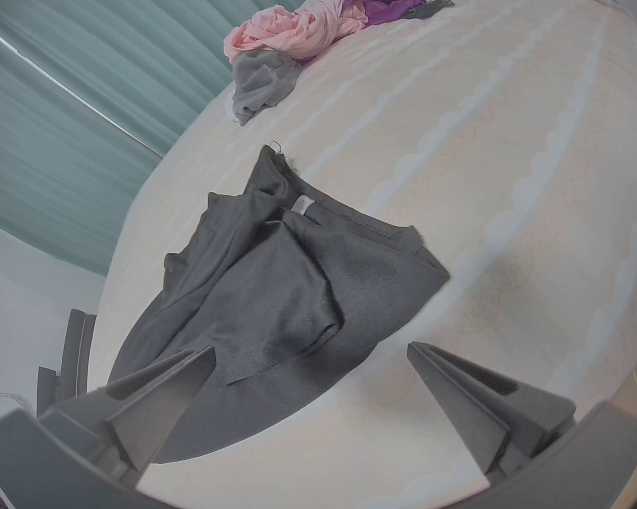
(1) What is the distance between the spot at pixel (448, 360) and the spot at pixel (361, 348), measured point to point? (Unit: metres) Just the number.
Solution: 0.050
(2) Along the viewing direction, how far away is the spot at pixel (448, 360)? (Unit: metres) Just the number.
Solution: 0.069
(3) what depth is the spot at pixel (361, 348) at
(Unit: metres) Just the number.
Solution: 0.111
